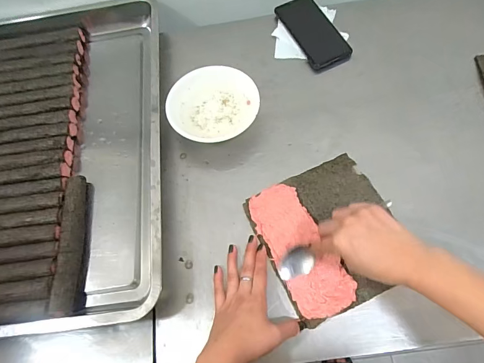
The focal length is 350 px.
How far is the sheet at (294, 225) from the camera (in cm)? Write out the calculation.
Opposite edges: (300, 173), (364, 302)
Real span ≈ 20.1 cm
Span in pixels = √((364 - 300)² + (302 - 173)²) = 144 px
Distance = focal length · real span / span in pixels = 350 · 20.1 / 144 = 48.9 cm
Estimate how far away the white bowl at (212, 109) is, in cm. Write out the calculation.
Opposite edges: (165, 104), (260, 104)
Real span ≈ 15.6 cm
Span in pixels = 260 - 165 = 95 px
Distance = focal length · real span / span in pixels = 350 · 15.6 / 95 = 57.5 cm
